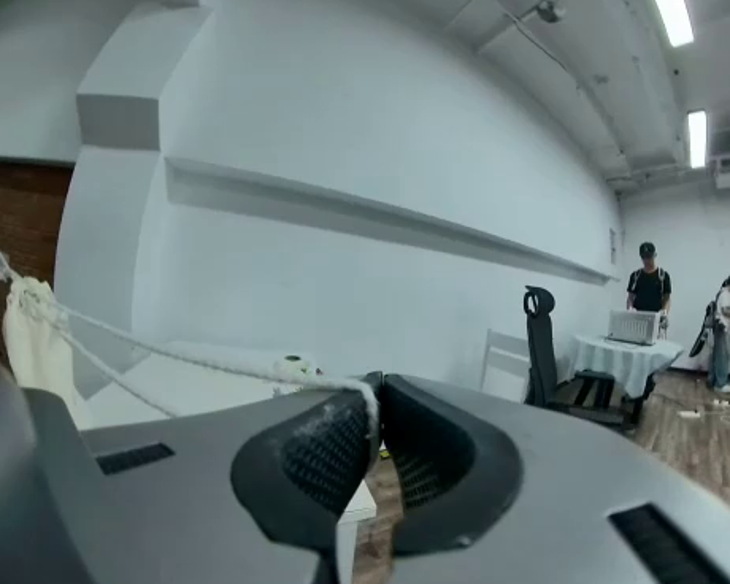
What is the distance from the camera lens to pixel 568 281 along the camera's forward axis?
7.544 ft

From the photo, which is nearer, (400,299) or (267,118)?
(267,118)

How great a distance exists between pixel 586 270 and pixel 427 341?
8.546ft

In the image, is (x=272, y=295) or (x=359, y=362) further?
(x=359, y=362)

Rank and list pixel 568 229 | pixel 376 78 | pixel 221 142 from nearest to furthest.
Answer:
pixel 221 142, pixel 376 78, pixel 568 229

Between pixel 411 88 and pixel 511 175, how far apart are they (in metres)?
1.013

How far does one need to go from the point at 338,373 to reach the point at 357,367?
0.353ft

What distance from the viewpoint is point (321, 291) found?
1186mm

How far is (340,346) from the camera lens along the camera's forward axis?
1.249 meters

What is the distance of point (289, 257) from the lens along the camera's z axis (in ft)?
3.646

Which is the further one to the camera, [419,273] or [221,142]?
[419,273]

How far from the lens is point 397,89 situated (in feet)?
3.559

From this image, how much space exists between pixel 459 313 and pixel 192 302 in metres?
1.518

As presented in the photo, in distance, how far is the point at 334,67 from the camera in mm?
932

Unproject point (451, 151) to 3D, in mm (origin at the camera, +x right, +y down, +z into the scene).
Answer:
(530, -857, 1267)

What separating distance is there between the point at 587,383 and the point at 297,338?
1.707 metres

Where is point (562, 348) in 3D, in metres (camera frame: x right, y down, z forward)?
(2.260, 0.736, 2.306)

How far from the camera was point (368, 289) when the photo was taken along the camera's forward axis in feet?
4.227

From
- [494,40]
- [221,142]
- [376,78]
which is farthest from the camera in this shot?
[494,40]

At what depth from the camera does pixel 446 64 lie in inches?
47.38

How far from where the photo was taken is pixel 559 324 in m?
2.231

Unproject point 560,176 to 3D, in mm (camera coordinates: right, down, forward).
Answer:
(2069, -1154, 1887)

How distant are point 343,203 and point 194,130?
2.523 feet
